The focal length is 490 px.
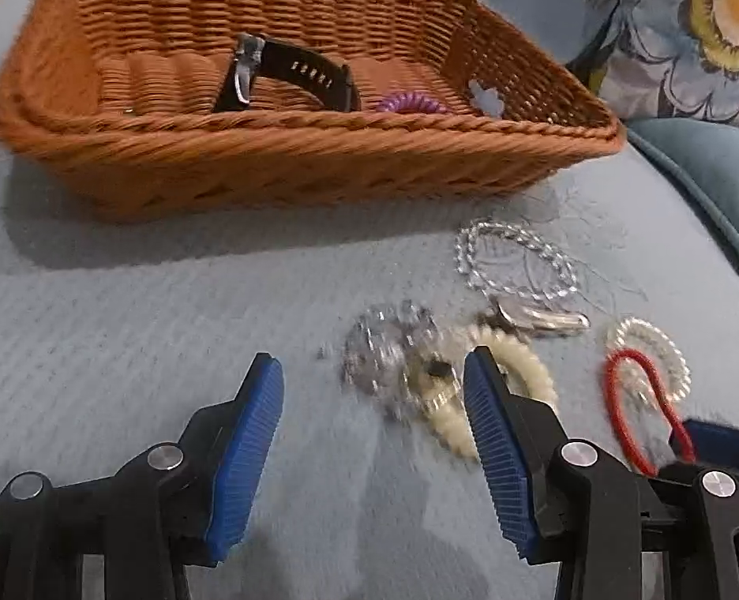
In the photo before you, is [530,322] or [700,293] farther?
[700,293]

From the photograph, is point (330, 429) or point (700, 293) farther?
point (700, 293)

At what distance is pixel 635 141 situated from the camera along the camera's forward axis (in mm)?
462

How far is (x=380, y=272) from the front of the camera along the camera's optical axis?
0.200m

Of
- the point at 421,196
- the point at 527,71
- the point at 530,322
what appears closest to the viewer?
the point at 530,322

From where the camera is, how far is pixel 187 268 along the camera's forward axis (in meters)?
0.173

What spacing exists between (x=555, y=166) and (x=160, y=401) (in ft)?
0.693

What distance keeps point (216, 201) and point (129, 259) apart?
0.136ft

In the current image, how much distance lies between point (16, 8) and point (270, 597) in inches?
17.65

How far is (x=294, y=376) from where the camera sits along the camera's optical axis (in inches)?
6.31

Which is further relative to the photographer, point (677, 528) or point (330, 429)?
point (330, 429)

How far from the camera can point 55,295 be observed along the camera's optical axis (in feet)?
0.483

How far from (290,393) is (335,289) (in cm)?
4.9

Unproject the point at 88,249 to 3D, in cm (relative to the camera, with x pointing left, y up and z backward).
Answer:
(10.8, 1.6, -16.3)

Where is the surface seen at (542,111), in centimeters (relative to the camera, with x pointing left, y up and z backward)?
(-10.5, 11.2, -26.4)

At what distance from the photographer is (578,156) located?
0.217 meters

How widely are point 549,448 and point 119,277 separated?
0.493 ft

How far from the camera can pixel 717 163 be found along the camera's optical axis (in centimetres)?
40.3

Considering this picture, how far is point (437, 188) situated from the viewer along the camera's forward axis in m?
0.228

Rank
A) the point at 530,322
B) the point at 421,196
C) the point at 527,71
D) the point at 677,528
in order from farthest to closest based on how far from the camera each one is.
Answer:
the point at 527,71, the point at 421,196, the point at 530,322, the point at 677,528

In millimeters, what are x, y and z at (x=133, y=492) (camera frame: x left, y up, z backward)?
(39, -33, -70)

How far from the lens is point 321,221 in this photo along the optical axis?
0.209 meters

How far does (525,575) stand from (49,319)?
180mm
